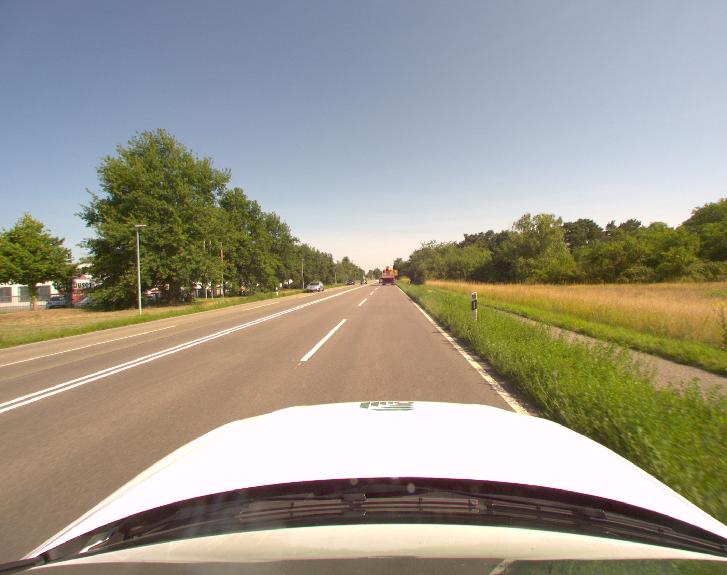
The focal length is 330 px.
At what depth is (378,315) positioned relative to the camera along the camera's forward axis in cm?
1332

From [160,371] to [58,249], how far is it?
28591 millimetres

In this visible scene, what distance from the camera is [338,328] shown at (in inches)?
399

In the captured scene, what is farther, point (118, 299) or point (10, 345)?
point (118, 299)

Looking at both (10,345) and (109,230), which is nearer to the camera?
(10,345)

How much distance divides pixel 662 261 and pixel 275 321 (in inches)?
1641

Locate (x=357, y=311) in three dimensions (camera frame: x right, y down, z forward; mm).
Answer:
(-244, 1074, 15063)

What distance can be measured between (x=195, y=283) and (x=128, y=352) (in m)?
23.9

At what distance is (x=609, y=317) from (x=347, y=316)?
873 cm

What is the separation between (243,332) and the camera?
9.81 m

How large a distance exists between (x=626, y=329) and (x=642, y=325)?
0.43 m

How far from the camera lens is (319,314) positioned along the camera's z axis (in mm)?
14332

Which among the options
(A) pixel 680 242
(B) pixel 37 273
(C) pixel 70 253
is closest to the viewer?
(B) pixel 37 273

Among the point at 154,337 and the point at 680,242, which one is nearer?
the point at 154,337

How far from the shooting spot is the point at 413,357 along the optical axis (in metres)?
6.32

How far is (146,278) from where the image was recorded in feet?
90.2

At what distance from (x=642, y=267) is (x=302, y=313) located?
36936 mm

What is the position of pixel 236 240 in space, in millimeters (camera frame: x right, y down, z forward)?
(-13209, -4880, 35451)

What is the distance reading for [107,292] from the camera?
28019mm

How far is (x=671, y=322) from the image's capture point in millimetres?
7269

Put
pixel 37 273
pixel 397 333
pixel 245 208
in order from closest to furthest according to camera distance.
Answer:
pixel 397 333 → pixel 37 273 → pixel 245 208

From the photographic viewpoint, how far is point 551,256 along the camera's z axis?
4511cm

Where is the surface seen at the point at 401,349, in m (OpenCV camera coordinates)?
(0.83, 1.29, 7.04)
